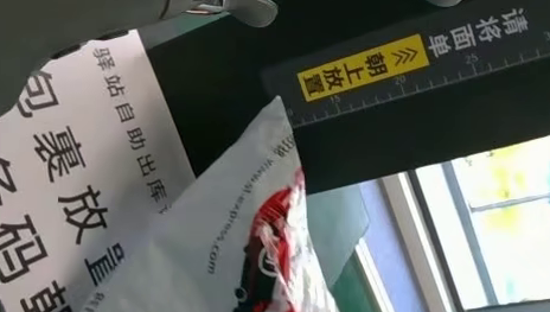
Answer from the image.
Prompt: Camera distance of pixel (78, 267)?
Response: 0.287 m

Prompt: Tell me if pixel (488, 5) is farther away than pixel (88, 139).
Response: No

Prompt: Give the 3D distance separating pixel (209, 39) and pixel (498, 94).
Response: 0.188 m

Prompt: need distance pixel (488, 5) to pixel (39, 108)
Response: 0.248 m

